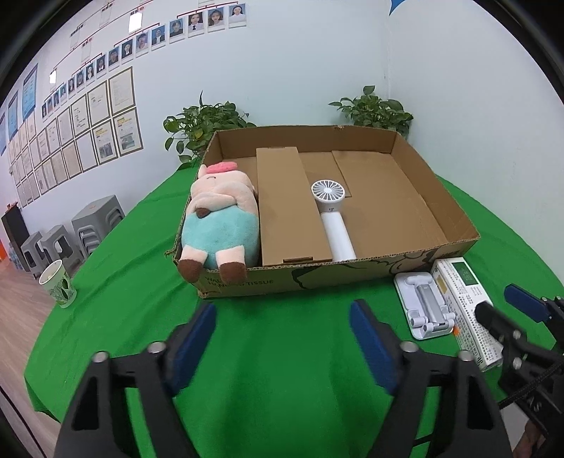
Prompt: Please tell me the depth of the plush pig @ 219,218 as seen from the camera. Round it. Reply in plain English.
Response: Along the camera's viewing axis, the plush pig @ 219,218 is 28cm out.

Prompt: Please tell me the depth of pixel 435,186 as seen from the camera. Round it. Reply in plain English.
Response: Along the camera's viewing axis, pixel 435,186 is 39cm out.

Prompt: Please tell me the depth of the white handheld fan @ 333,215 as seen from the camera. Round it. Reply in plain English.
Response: Along the camera's viewing axis, the white handheld fan @ 333,215 is 38cm out.

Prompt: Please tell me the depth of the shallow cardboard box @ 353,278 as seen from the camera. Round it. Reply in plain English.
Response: Along the camera's viewing axis, the shallow cardboard box @ 353,278 is 31cm out.

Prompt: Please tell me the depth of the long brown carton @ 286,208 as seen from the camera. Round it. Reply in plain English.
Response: Along the camera's viewing axis, the long brown carton @ 286,208 is 34cm out.

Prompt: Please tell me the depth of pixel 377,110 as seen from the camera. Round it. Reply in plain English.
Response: Along the camera's viewing axis, pixel 377,110 is 99cm out.

